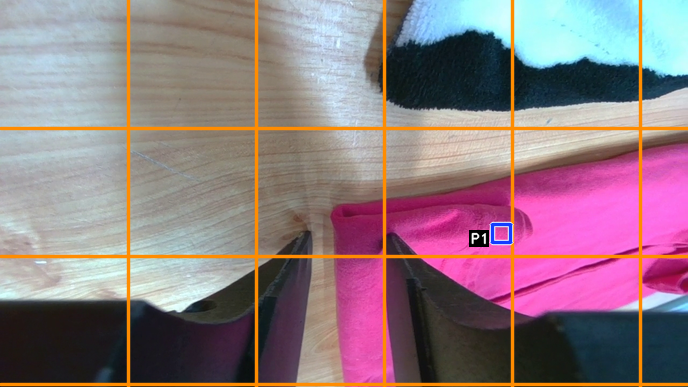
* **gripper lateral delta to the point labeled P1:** 7.9 cm to the right
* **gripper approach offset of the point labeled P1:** 2.0 cm
